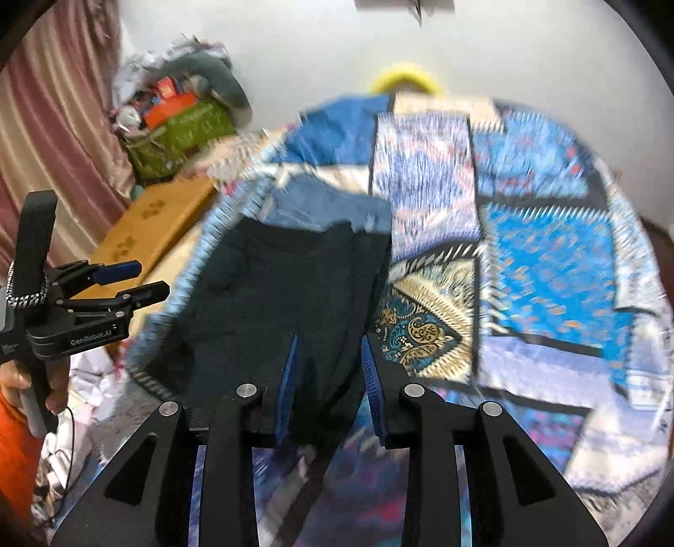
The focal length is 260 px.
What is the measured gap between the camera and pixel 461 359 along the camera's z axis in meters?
0.14

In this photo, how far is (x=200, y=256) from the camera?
36.4cm

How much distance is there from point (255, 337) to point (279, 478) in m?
0.11

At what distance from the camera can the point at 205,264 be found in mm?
279

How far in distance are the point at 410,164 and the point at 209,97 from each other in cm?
131.2

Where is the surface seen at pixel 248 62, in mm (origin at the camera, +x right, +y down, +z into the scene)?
(-431, -1155, 971)

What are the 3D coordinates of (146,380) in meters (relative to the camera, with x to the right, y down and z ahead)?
(-0.234, 0.130, 0.255)

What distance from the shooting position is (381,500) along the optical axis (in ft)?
0.35

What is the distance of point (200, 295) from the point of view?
10.16 inches

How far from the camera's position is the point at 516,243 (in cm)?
20.4

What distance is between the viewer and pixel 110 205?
1.06m

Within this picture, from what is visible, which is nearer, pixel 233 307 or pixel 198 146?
pixel 233 307

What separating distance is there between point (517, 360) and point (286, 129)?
682 millimetres

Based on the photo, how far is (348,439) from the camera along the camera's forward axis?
0.440 ft

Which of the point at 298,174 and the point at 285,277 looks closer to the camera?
the point at 285,277

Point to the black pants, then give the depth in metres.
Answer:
(295, 294), 0.225 metres

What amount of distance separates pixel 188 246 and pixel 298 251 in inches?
9.29

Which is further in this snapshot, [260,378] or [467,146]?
[467,146]

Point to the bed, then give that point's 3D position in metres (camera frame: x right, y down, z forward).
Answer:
(547, 260), at (0.201, -0.017, 0.178)
